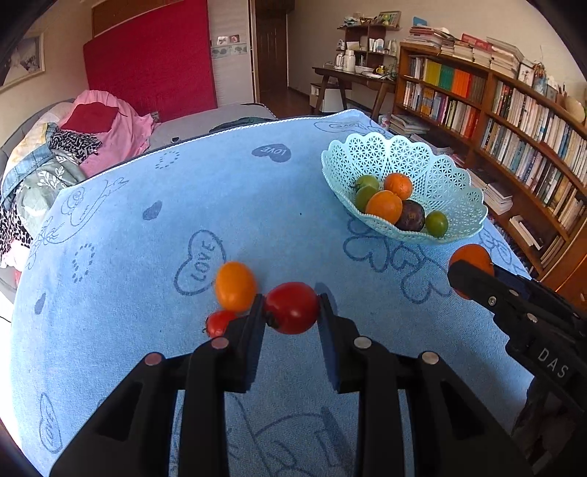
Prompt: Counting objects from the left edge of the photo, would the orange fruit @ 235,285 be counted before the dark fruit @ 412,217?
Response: Yes.

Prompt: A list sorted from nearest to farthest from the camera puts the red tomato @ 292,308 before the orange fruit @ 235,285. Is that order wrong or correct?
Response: Correct.

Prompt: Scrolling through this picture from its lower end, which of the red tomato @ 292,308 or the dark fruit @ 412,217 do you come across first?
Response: The red tomato.

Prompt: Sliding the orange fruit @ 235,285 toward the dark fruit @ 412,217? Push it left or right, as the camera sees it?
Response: Right.

